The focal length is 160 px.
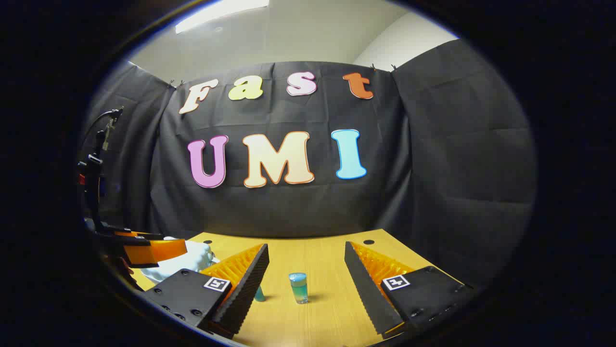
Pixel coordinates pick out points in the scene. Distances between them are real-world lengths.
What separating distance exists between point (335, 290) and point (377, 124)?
3.309 ft

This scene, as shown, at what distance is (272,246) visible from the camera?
0.702m

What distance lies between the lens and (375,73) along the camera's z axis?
90.4cm

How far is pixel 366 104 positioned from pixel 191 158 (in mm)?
1204

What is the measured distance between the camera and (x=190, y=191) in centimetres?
77.2

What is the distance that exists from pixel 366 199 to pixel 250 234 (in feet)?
2.317

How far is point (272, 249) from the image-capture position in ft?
2.211

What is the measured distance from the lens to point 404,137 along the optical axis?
2.818 feet

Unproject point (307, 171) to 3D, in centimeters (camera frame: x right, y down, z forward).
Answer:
(-0.3, -3.9, 81.5)

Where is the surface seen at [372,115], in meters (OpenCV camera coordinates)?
(0.416, -0.465, 0.877)

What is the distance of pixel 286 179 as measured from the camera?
2.647 ft

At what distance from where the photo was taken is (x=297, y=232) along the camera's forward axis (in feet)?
2.673

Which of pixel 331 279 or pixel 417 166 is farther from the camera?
pixel 417 166

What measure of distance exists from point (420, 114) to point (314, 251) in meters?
1.118

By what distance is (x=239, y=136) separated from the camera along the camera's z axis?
79.9 centimetres

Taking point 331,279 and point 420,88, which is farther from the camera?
point 420,88

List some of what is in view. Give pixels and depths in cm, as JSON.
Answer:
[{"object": "small blue-capped bottle", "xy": [299, 288], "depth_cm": 28.2}]
